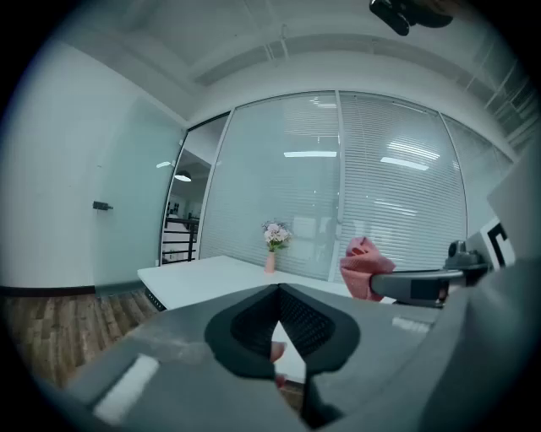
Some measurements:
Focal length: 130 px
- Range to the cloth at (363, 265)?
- 0.132 metres.
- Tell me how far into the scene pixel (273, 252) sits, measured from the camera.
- 0.733 metres.
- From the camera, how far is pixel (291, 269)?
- 0.774 metres.
